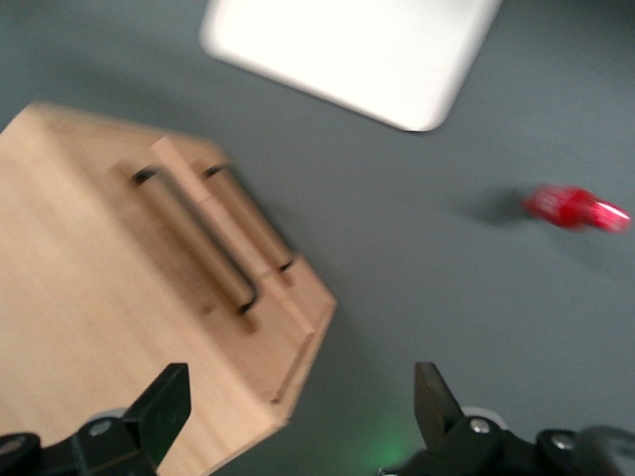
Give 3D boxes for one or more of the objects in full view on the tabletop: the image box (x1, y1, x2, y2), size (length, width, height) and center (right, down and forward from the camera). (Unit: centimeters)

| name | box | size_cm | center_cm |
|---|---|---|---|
| red bottle | [523, 184, 630, 233] | [5.7, 5.6, 13.6] | [31.9, -3.6, 47.7] |

